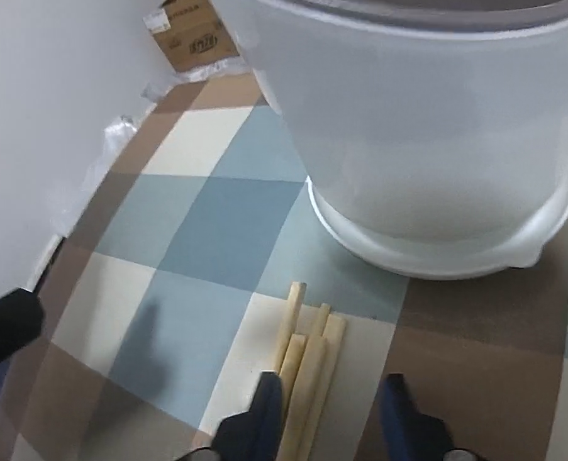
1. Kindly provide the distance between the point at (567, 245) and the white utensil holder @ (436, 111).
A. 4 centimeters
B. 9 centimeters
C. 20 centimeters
B
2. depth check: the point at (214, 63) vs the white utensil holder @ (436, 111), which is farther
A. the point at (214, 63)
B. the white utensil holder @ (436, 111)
A
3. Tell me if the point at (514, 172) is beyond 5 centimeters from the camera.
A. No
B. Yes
B
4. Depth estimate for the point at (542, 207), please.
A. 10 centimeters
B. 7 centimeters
A
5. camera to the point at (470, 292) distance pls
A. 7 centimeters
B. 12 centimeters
B
